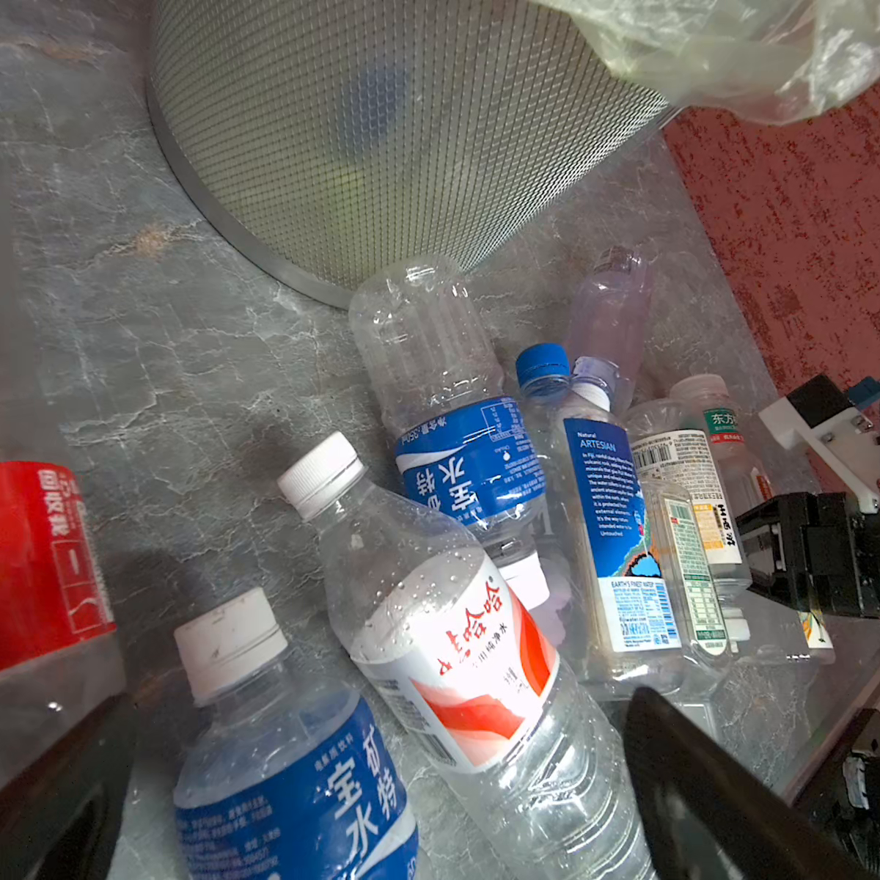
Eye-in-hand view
Vertical direction in the photo, the white-capped bottle near [432, 625] to the blue-labelled bottle near [471, 471]: up.
The sideways direction that takes the gripper away from the white-capped bottle near [432, 625] is left.
As seen in the photo, from the blue-labelled bottle near [471, 471] the gripper is off to the left.
